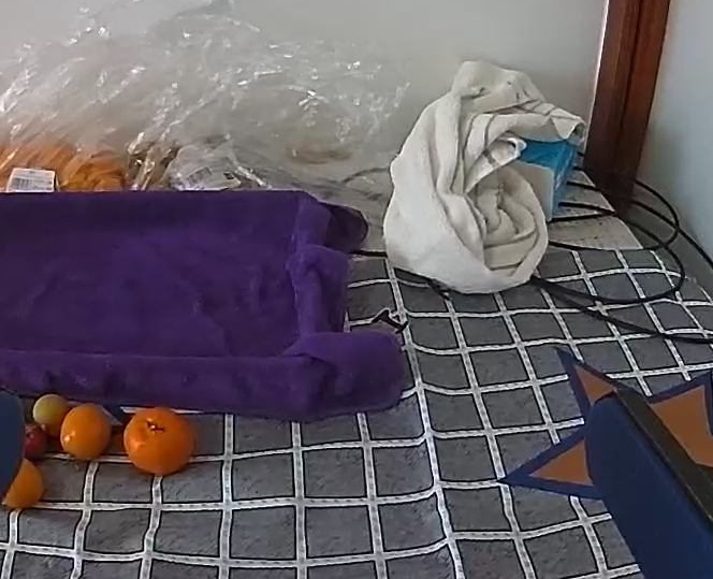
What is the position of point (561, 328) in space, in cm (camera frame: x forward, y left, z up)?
(49.9, -15.9, -3.3)

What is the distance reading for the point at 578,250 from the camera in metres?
0.579

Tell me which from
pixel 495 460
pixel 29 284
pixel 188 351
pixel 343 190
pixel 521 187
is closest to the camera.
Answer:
pixel 495 460

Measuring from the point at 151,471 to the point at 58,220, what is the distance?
11.23 inches

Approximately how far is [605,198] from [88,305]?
516 millimetres

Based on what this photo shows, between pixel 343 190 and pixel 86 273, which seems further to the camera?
pixel 343 190

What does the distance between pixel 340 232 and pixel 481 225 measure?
128 millimetres

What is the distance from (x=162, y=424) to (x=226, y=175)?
28.6 cm

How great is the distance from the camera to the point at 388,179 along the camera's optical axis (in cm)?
63.5

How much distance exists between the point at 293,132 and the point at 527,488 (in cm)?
41.2

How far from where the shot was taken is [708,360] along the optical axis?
0.474 m

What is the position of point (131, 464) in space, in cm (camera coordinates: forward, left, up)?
(38.9, 13.8, -11.3)

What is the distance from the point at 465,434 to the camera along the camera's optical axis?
0.415 metres

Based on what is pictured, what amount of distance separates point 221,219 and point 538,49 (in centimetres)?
40.7

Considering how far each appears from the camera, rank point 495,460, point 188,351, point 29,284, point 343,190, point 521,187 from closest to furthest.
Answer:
point 495,460
point 188,351
point 29,284
point 521,187
point 343,190

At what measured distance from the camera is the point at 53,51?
22.37 inches

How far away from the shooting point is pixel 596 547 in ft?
1.144

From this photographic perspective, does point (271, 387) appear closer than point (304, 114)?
Yes

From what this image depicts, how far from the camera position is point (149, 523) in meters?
0.360

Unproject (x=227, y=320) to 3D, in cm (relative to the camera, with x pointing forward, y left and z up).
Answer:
(48.8, 9.6, -2.4)

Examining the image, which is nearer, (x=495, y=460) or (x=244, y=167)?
(x=495, y=460)

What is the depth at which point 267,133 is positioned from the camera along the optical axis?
633 millimetres

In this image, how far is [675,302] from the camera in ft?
1.734
